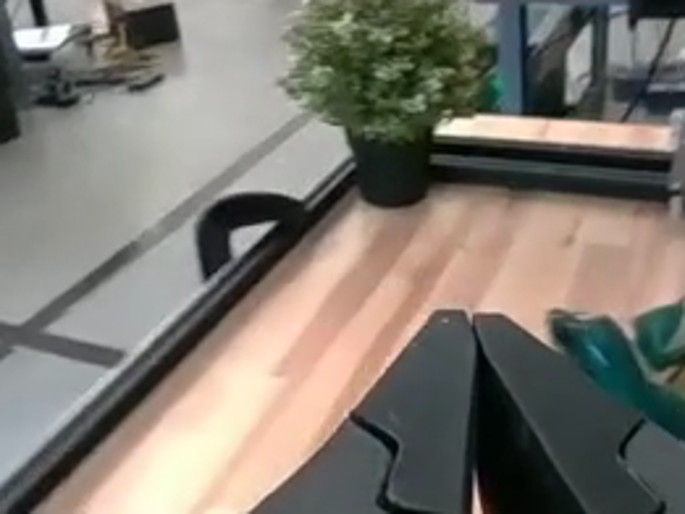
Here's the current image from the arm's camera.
Tell me if the spot at <182, 331> is beyond 27 centimetres from the camera. yes
the depth at the spot at <460, 371>? 8.7 centimetres
How far away from the viewer does the spot at <132, 365> sit? 59.9 centimetres
What's the length of the vector from the spot at <122, 163> to the spot at <132, 365>? 278.9 centimetres
